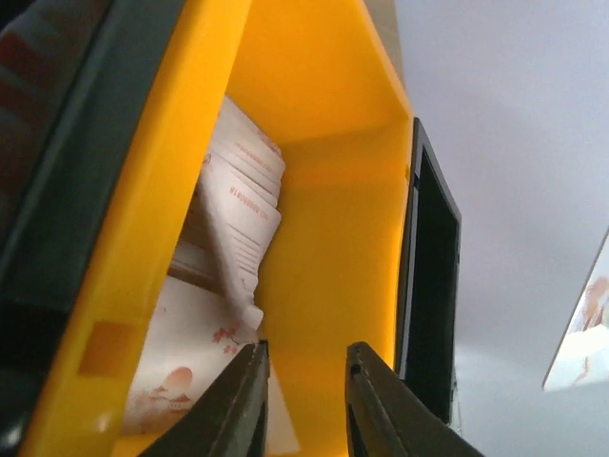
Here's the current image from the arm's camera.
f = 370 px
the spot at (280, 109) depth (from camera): 0.17 meters
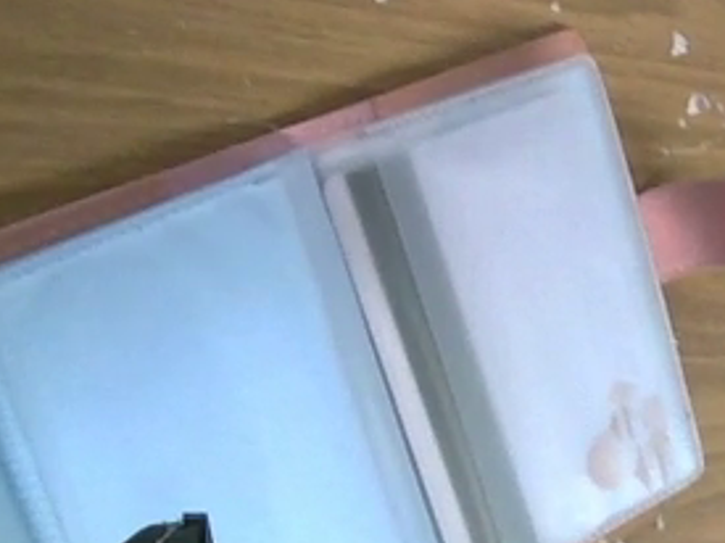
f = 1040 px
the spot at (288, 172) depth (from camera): 0.17 meters
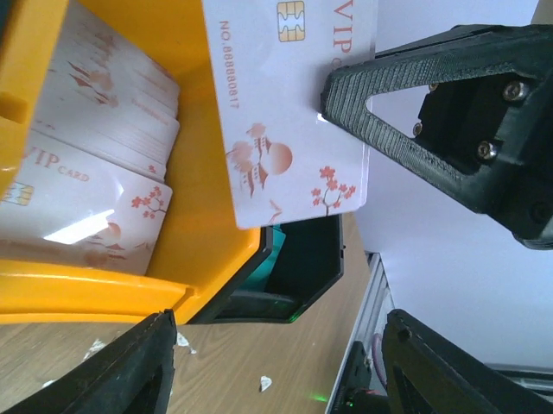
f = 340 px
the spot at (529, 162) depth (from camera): 0.12 meters
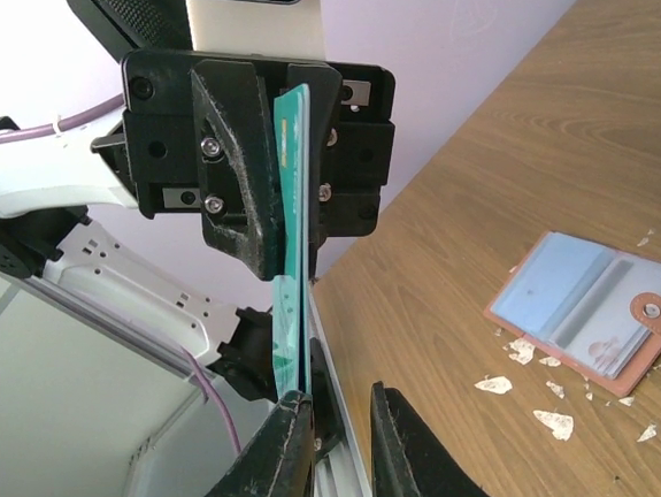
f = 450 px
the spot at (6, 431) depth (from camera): 0.90 meters
